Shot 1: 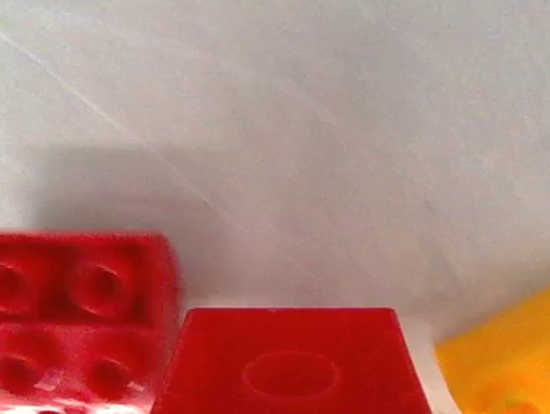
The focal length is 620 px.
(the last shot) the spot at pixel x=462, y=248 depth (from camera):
0.12 m
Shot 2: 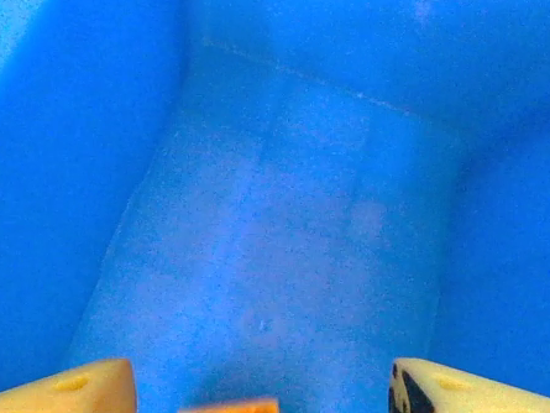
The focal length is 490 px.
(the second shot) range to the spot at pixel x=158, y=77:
0.17 m
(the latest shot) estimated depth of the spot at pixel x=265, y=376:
0.18 m
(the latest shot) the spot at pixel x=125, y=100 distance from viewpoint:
0.14 m
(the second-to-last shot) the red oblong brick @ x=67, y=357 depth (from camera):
0.11 m
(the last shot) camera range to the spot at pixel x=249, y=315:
0.18 m
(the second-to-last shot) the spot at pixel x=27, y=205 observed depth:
0.12 m
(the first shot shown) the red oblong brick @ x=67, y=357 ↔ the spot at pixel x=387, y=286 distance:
0.06 m
